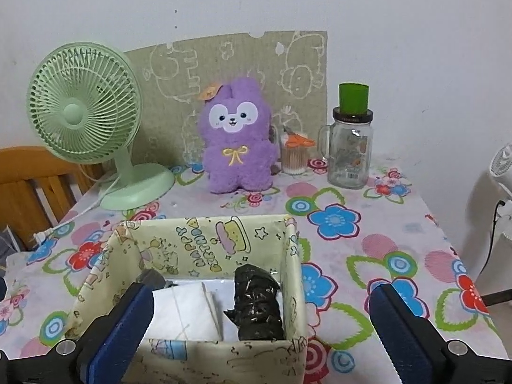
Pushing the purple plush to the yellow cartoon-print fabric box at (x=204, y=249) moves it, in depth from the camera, closer
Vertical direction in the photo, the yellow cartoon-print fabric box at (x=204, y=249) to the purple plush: up.
